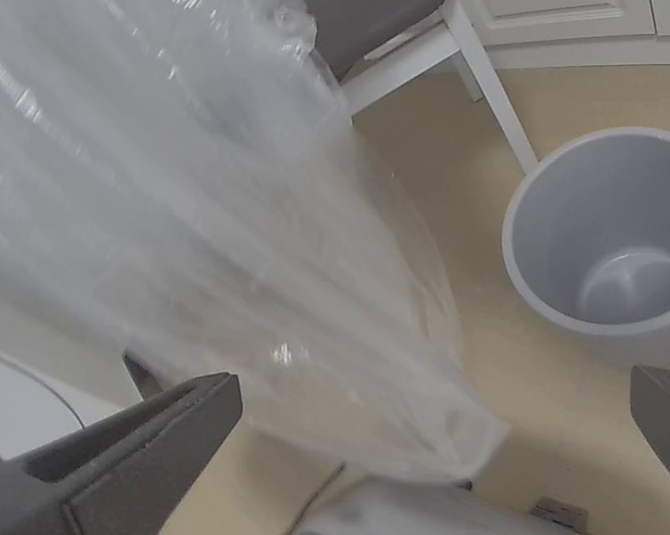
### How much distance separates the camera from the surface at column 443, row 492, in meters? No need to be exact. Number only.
0.34

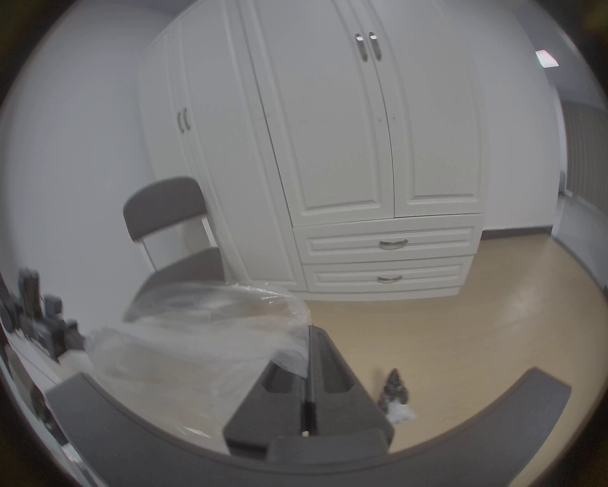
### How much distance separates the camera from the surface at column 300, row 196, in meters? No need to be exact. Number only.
0.60

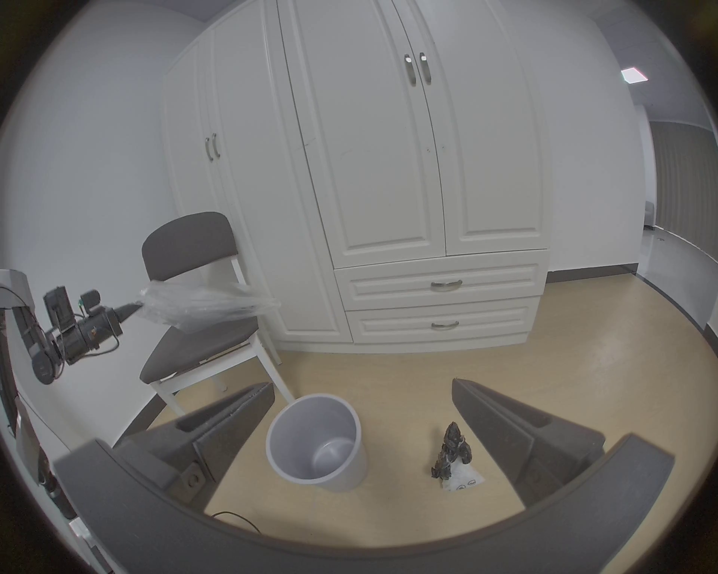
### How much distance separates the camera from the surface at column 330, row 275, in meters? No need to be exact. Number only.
0.73

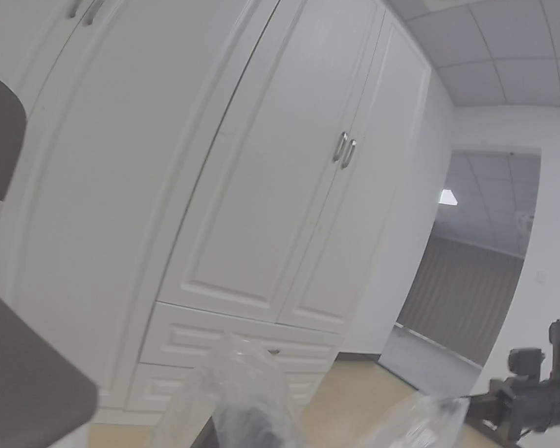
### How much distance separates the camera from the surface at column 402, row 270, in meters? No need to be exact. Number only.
2.29

